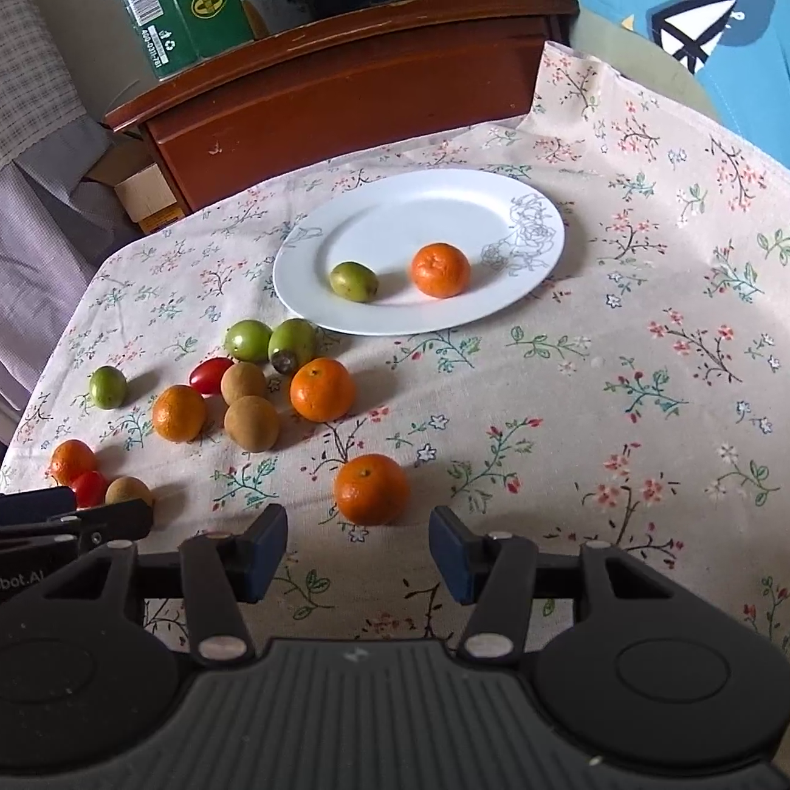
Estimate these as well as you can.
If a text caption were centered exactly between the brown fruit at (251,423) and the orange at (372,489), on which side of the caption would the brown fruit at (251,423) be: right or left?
left
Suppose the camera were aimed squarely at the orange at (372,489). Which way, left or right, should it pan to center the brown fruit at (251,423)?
left
